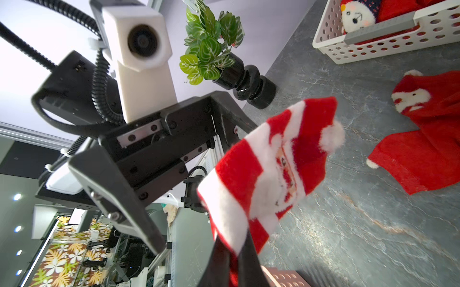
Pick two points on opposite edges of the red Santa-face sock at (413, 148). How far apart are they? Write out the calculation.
True size ≈ 16.4 cm
Endpoints: (413, 71), (413, 193)
Size in the image = 193 − 71 = 122 px
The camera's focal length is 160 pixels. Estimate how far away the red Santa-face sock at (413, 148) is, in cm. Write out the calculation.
Depth = focal length × true size / size in the image = 160 × 16.4 / 122 = 21.5 cm
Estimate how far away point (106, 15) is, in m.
0.098
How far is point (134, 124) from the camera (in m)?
0.138
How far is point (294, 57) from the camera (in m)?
0.476
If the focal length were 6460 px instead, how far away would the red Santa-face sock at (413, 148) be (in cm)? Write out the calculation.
Depth = focal length × true size / size in the image = 6460 × 16.4 / 122 = 868.4 cm
